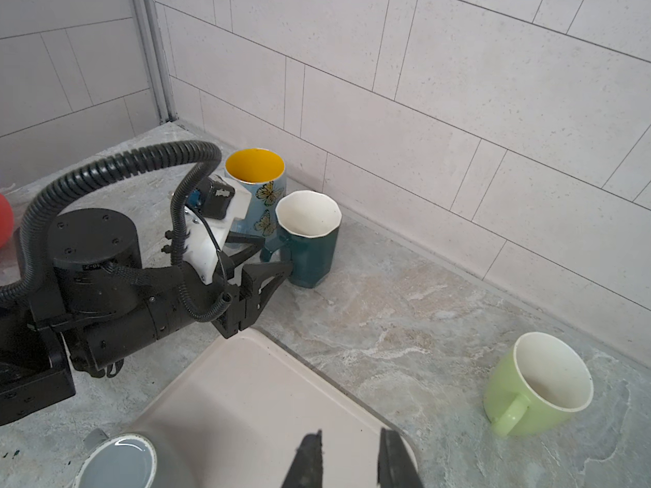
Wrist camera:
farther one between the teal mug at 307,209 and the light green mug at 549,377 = The teal mug
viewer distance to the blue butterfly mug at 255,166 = 524 mm
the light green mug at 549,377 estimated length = 116 mm
